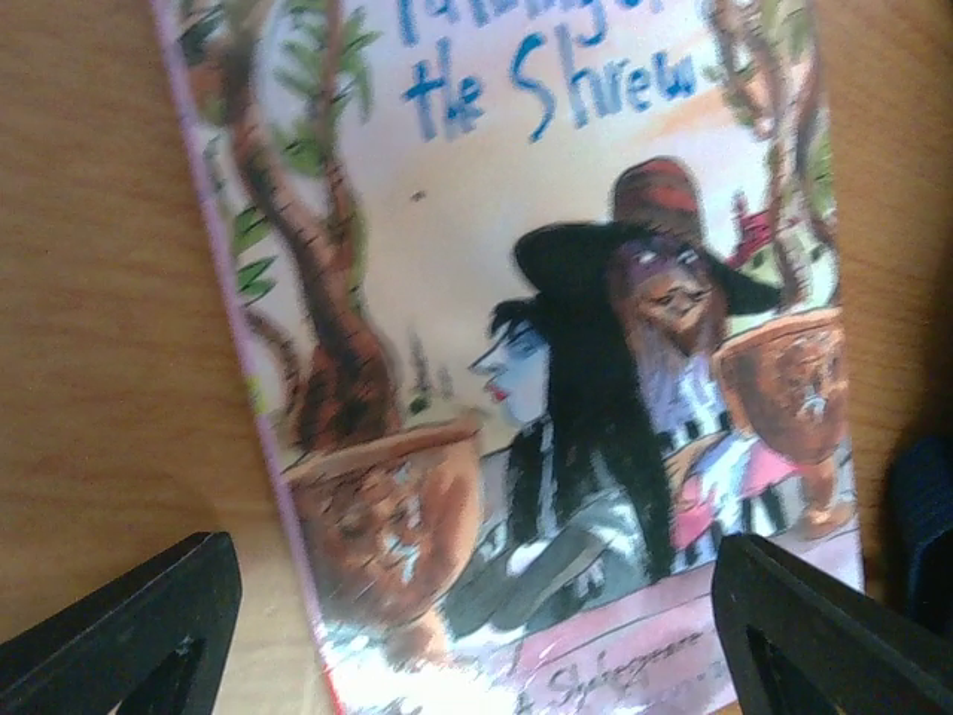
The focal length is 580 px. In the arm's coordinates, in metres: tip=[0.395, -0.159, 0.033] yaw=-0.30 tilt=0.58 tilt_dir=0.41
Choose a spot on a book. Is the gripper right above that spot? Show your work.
Book: at (524, 234)
Where the gripper would land: (441, 542)
Gap right in the image ≈ 0.016 m
Gap up in the image ≈ 0.057 m
Image right, in the arm's axes = (cos(yaw), sin(yaw)) = (cos(-0.30), sin(-0.30)) = (0.955, -0.296)
Image up, in the arm's axes = (-sin(yaw), cos(yaw)) = (0.296, 0.955)
Move = gap right × image right + gap up × image up = 0.016 × (0.955, -0.296) + 0.057 × (0.296, 0.955) = (0.032, 0.050) m
Target = tip + move = (0.395, -0.159) + (0.032, 0.050) = (0.427, -0.109) m
Length of the move = √(0.032² + 0.050²) = 0.059 m
Lined up (within 0.02 m)? 0.059 ≥ 0.02, so no
